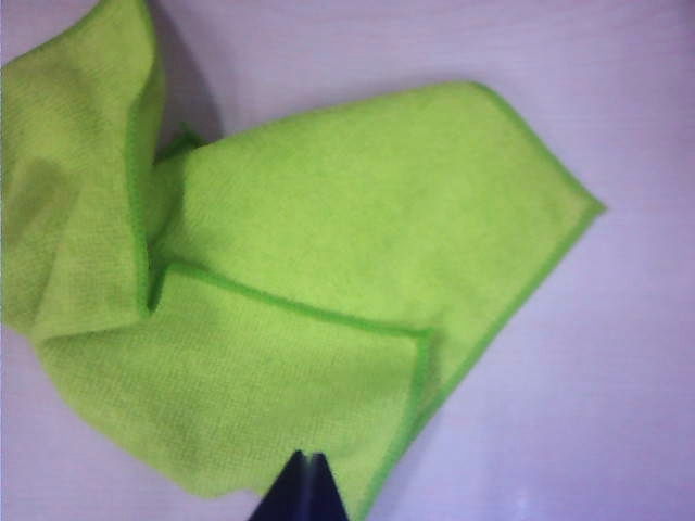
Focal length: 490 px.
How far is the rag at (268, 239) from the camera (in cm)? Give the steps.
Physical size: about 23.4 cm
Edges: (27, 53), (456, 385)
Apparent size = sqrt((456 - 27)^2 + (385 - 53)^2) = 542 px
Distance from the camera = focal length * physical size / apparent size = 490 * 23.4 / 542 = 21.2 cm
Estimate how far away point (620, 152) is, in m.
0.229
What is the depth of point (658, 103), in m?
0.229
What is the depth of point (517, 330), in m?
0.228
